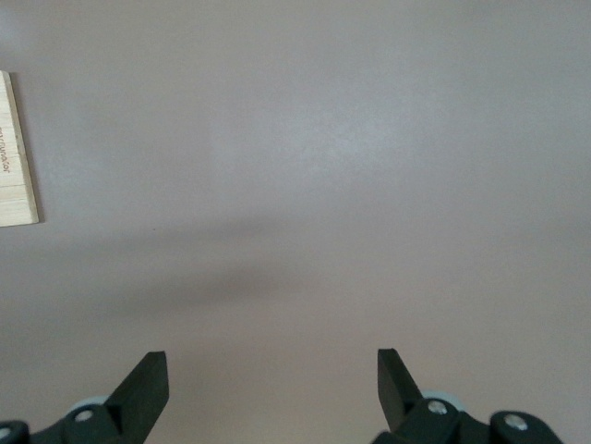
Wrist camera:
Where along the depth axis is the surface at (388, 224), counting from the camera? 23.9 inches
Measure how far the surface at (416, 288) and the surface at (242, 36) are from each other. 19.9 inches
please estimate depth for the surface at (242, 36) 21.9 inches
